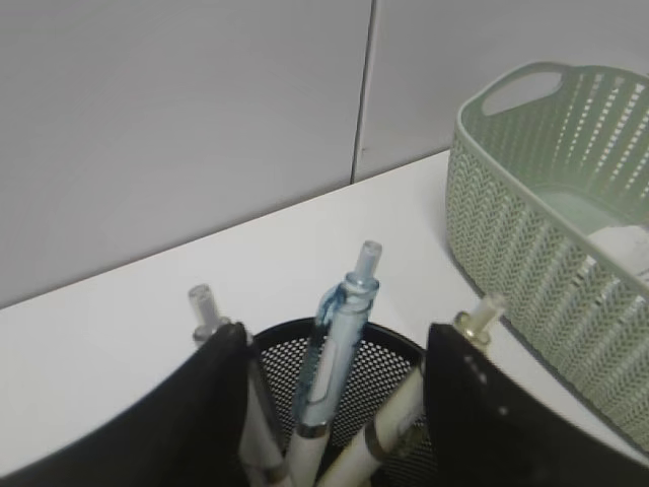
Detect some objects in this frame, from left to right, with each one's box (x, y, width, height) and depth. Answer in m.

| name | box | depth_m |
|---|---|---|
| black mesh cup | [256, 319, 182, 168] | 0.156 |
| blue marker | [287, 240, 95, 247] | 0.138 |
| light green plastic basket | [446, 63, 203, 388] | 0.345 |

